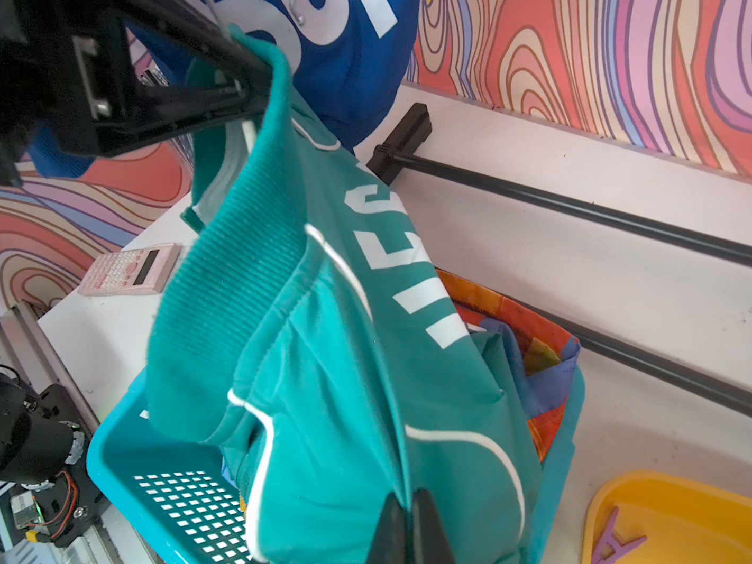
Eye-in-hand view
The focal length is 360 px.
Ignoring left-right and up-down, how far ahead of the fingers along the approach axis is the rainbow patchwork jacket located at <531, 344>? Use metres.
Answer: 0.170 metres
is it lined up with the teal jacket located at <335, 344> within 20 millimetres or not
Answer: nope
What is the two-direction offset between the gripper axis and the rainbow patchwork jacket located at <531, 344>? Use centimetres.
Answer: right: 9.3 centimetres / down: 5.6 centimetres
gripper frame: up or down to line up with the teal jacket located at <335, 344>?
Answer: up
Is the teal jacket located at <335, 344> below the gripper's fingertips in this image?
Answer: nope
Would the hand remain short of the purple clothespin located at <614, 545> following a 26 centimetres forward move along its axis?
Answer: nope
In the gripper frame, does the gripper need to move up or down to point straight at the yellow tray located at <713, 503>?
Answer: down
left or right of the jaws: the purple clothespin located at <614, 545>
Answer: right
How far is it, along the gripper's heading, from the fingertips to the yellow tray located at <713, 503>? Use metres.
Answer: 0.114 metres
